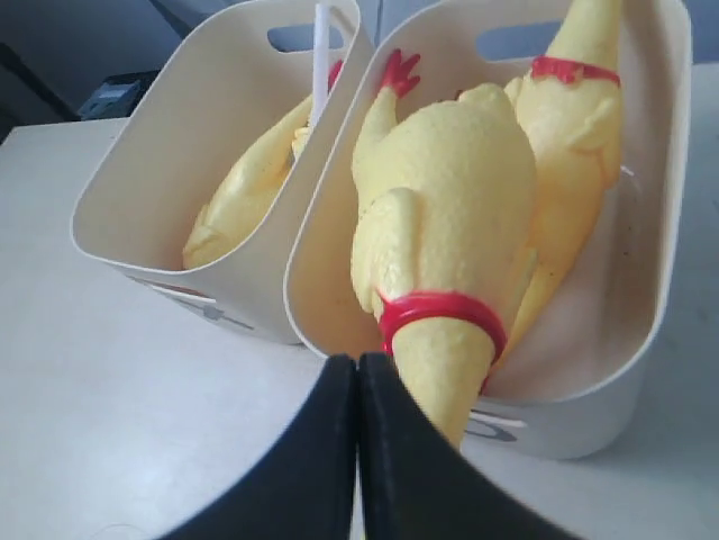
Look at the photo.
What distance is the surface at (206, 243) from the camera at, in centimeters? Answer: 43.9 cm
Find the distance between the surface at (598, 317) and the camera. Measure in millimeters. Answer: 354 mm
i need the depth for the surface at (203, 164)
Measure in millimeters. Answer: 488 mm
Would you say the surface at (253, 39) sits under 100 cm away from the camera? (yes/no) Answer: yes
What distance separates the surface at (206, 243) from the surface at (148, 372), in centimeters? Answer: 13.9 cm
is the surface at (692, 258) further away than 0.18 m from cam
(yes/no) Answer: yes
